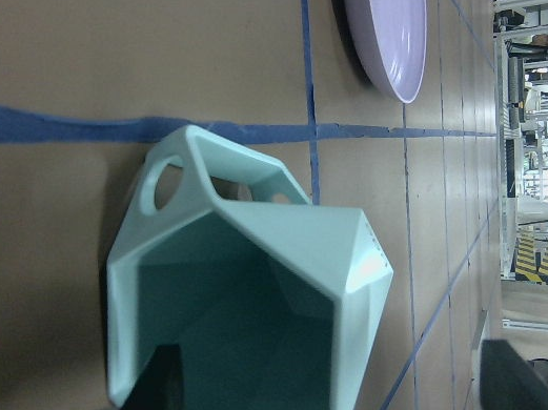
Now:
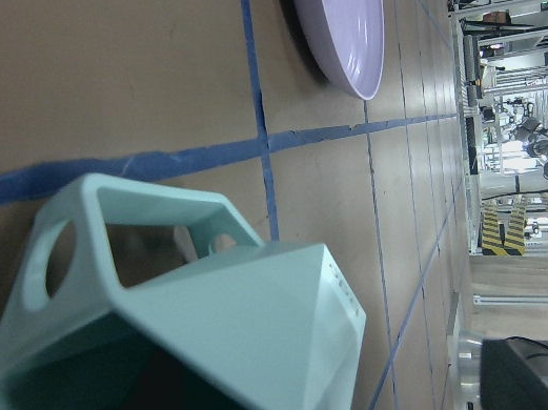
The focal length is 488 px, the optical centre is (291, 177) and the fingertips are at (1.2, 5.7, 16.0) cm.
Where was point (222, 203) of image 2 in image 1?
[280, 168]
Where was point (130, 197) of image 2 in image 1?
[216, 148]
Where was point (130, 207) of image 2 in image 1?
[214, 158]
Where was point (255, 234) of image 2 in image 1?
[306, 196]
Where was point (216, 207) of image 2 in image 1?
[276, 170]
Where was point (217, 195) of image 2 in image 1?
[277, 160]
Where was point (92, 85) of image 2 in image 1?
[187, 62]
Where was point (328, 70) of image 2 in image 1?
[372, 73]
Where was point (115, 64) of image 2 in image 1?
[203, 48]
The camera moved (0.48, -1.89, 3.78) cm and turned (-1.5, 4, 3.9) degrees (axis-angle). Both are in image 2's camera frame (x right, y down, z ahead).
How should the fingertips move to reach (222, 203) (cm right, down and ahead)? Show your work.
In image 1: (280, 168)
Lens distortion: small
With the camera's turn undone = (280, 168) rotated by (1.5, -4, -3.9) degrees = (245, 157)
Parallax in y = 157 − 203 = -46 px
Pixels from centre = 157 − 177 = -20 px
Depth = (focal length × move down − pixels from centre × move ahead) / parallax = (488 × (-1.89) − (-20) × 3.78) / (-46) = (-922.32 − (-75.6)) / (-46) = -846.72 / (-46) = 18.4 cm
Right of the camera = (x − centre x) × depth / focal length = (222 − 291) × 18.4 / 488 = -2.6 cm
Down from the camera = (y − centre y) × depth / focal length = (203 − 177) × 18.4 / 488 = 1.0 cm
From the fingertips = (right, down, depth) − fingertips = (-2.6, 1.0, 18.4) − (1.2, 5.7, 16.0) = (-3.8, -4.7, 2.4) cm
Would closing now pinch that exact spot? no
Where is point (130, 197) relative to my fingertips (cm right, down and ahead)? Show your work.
In image 1: (216, 148)
Lens distortion: small
With the camera's turn undone = (216, 148) rotated by (1.5, -4, -3.9) degrees = (178, 141)
Parallax in y = 141 − 197 = -56 px
Pixels from centre = 141 − 177 = -36 px
Depth = (focal length × move down − pixels from centre × move ahead) / parallax = (488 × (-1.89) − (-36) × 3.78) / (-56) = (-922.32 − (-136.08)) / (-56) = -786.24 / (-56) = 14.0 cm
Right of the camera = (x − centre x) × depth / focal length = (130 − 291) × 14.0 / 488 = -4.6 cm
Down from the camera = (y − centre y) × depth / focal length = (197 − 177) × 14.0 / 488 = 0.6 cm
From the fingertips = (right, down, depth) − fingertips = (-4.6, 0.6, 14.0) − (1.2, 5.7, 16.0) = (-5.8, -5.1, -2.0) cm
Would closing now pinch that exact spot? no
